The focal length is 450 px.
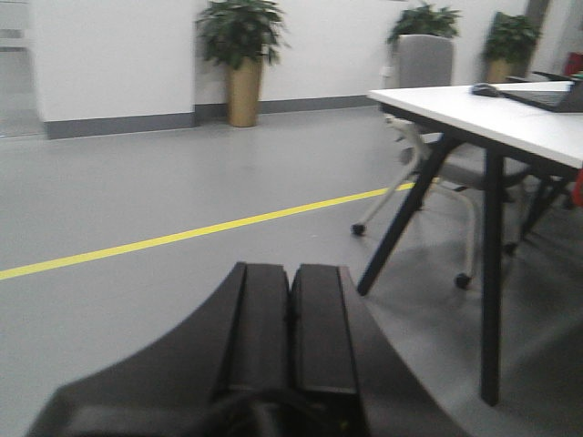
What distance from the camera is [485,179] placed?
119.3 cm

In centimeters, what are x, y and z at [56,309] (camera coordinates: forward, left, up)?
(148.5, 73.8, -36.5)

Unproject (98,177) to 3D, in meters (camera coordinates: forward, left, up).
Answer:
(2.422, 0.978, 0.111)

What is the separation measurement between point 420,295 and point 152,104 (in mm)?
2221

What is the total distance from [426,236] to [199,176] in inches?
49.76

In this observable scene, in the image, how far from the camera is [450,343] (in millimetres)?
1442

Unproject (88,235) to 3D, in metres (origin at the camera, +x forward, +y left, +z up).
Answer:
(1.869, 0.795, -0.152)

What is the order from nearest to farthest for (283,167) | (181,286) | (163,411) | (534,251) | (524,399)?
(163,411), (524,399), (181,286), (534,251), (283,167)

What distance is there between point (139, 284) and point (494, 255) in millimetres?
1133

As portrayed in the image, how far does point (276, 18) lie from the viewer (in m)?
3.067

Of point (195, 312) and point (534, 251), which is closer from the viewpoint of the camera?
point (195, 312)

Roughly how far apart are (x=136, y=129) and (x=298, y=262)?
185.5 cm

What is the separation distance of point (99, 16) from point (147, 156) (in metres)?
0.888

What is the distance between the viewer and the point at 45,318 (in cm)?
145.7

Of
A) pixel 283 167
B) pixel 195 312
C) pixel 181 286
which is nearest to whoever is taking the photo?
pixel 195 312

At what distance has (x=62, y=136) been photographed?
287.0 centimetres

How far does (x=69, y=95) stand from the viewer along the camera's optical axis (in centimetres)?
280.2

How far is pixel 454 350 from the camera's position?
1.411 m

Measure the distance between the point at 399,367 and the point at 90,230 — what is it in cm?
199.9

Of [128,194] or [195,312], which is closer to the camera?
[195,312]

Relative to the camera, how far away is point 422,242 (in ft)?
6.739

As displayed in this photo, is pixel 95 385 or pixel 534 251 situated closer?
pixel 95 385

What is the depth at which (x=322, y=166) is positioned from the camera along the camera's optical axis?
2.838 m
